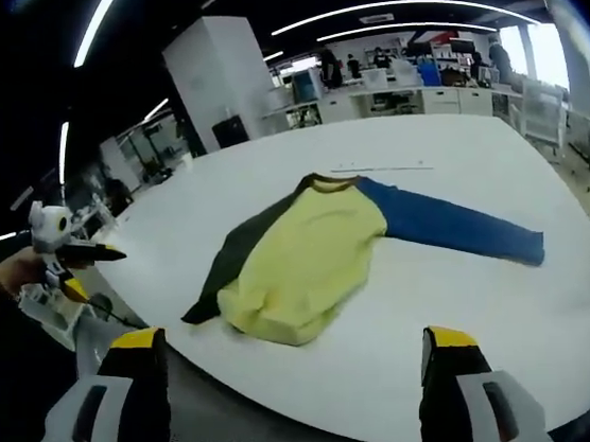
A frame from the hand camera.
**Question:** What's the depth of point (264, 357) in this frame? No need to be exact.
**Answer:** about 26 centimeters

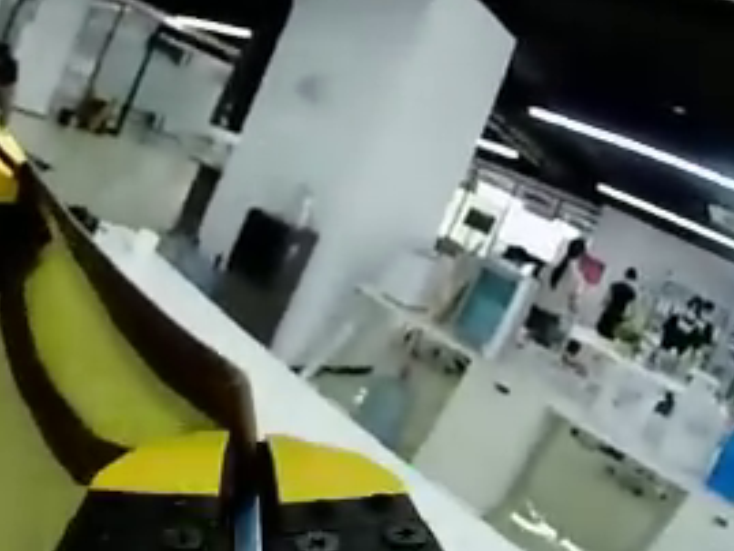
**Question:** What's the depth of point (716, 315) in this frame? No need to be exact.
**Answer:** about 537 centimeters

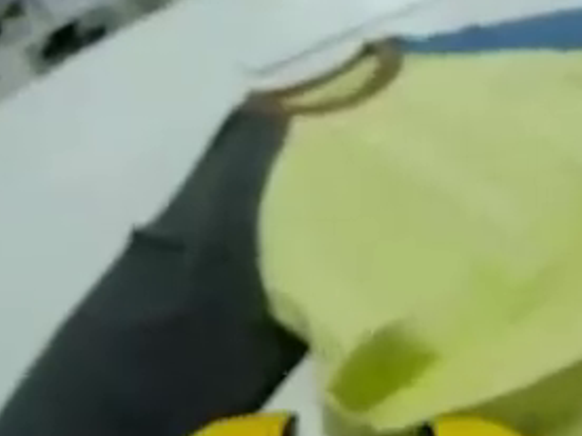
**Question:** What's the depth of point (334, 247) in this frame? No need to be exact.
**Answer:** about 20 centimeters

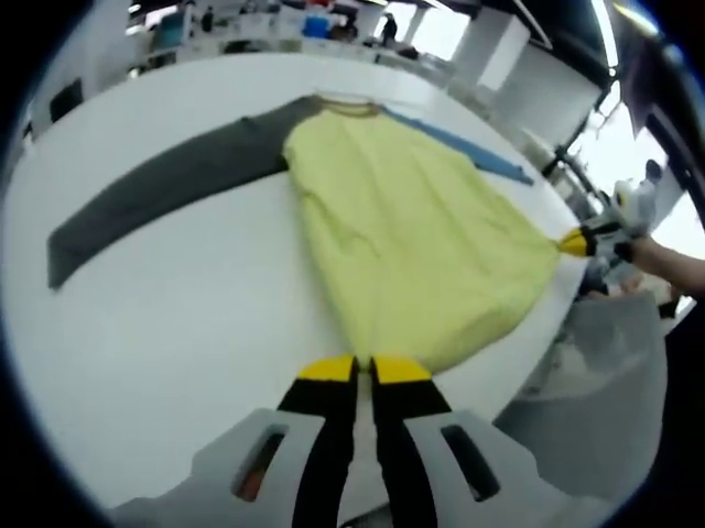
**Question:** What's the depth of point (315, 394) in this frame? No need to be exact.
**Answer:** about 8 centimeters

